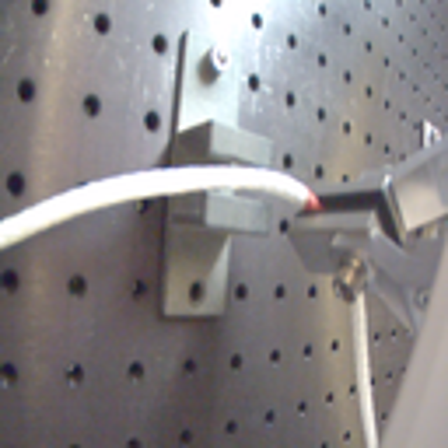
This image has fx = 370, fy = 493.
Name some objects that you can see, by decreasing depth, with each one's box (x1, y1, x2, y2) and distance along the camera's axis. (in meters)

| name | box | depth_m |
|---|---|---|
| metal screw | [424, 119, 441, 147] | 0.293 |
| metal pegboard | [0, 0, 448, 448] | 0.213 |
| metal screw | [210, 46, 231, 74] | 0.151 |

